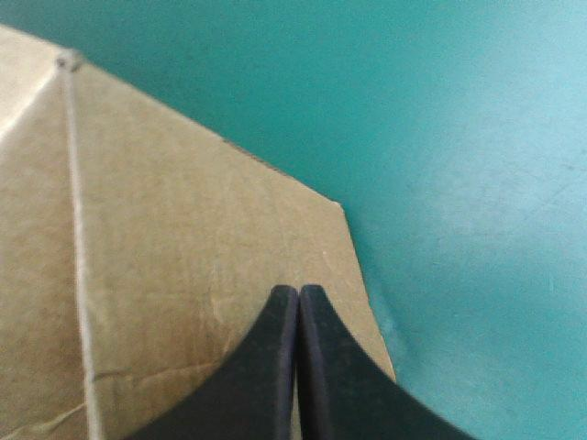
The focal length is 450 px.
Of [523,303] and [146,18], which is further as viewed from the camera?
[146,18]

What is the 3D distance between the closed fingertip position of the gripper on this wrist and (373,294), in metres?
0.142

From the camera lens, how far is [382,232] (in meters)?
0.257

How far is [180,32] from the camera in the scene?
335 mm

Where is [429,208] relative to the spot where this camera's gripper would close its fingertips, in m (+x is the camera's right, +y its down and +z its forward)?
(0.073, -0.027, 0.125)

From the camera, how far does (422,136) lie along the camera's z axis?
0.829 ft

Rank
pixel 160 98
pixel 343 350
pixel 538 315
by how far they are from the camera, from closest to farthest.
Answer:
pixel 343 350 < pixel 538 315 < pixel 160 98

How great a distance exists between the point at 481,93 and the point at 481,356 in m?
0.135

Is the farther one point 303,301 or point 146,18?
point 146,18

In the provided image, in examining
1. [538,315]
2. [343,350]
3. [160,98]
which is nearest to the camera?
[343,350]

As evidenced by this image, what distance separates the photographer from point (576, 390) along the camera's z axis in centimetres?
21.0

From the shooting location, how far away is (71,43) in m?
0.388

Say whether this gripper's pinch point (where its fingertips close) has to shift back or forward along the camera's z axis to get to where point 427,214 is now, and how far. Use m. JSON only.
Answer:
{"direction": "forward", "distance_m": 0.125}

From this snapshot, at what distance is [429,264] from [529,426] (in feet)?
0.286

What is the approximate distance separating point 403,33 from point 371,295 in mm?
151

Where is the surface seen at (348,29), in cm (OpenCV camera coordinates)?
(3.4, -10.3, 27.8)

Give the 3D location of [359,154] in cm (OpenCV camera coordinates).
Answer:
(3.9, -2.6, 26.7)

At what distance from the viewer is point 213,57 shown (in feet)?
1.049

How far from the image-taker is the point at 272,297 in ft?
0.355

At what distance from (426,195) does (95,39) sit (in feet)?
0.969

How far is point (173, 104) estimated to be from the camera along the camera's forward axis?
0.331m

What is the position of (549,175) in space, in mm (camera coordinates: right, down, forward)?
(126, -11, 224)

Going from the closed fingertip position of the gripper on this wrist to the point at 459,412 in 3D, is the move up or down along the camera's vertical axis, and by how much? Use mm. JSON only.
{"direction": "down", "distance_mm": 76}

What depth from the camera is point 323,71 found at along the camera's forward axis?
28.3 centimetres

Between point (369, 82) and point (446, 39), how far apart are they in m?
0.047

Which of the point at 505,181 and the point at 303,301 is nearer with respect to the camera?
the point at 303,301

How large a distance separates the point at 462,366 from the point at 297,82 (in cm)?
18.9
